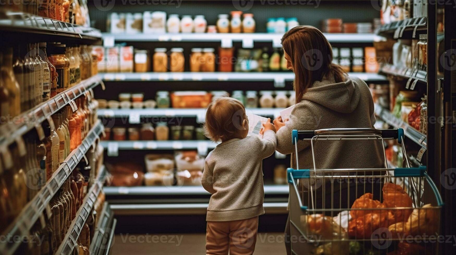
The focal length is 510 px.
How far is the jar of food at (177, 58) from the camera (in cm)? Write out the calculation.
Edges: (177, 47), (177, 72)
True span ≈ 20.9 cm
Apparent span = 72 - 47 = 25 px
Distance from the camera = focal length · true span / apparent span = 510 · 20.9 / 25 = 426.4 cm
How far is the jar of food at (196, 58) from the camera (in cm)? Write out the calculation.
Edges: (196, 48), (195, 71)
True span ≈ 20.5 cm
Apparent span = √((196 - 195)² + (71 - 48)²) = 23 px
Distance from the camera = focal length · true span / apparent span = 510 · 20.5 / 23 = 454.6 cm
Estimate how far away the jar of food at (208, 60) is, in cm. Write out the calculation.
Edges: (208, 47), (208, 71)
True span ≈ 20.7 cm
Apparent span = 71 - 47 = 24 px
Distance from the camera = focal length · true span / apparent span = 510 · 20.7 / 24 = 439.9 cm
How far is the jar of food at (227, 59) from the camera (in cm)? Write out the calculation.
Edges: (226, 47), (226, 72)
True span ≈ 21.1 cm
Apparent span = 72 - 47 = 25 px
Distance from the camera = focal length · true span / apparent span = 510 · 21.1 / 25 = 430.4 cm
